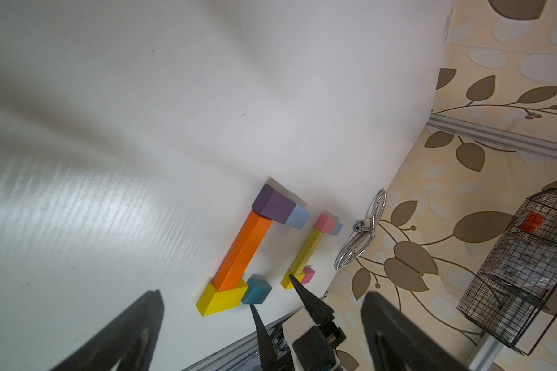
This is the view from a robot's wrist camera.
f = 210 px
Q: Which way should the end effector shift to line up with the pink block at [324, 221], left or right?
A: Right
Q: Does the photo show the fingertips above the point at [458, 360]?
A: Yes
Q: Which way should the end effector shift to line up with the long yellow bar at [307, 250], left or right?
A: Right
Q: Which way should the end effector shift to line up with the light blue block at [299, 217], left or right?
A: Right
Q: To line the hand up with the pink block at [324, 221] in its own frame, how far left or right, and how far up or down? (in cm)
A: Right 11.2 cm, then down 13.8 cm
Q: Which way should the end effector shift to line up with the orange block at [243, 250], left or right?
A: Left
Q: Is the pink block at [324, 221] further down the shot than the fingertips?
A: No
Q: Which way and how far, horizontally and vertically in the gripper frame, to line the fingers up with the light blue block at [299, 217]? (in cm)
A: Right 5.0 cm, then down 7.7 cm
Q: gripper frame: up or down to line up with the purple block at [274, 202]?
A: Down
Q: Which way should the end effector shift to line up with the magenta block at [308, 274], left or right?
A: Right
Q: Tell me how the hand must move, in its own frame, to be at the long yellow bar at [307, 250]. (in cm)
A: Right 8.1 cm, then down 18.2 cm, then forward 22.3 cm
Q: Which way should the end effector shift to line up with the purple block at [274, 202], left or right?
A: Right
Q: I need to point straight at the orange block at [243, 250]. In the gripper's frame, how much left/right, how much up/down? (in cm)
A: Left 2.1 cm, then down 7.4 cm
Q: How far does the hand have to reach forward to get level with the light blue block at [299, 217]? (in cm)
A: Approximately 17.3 cm
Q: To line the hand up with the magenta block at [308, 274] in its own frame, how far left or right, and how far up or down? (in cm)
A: Right 9.8 cm, then down 27.2 cm
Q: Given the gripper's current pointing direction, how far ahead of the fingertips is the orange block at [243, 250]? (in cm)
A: Approximately 10.9 cm
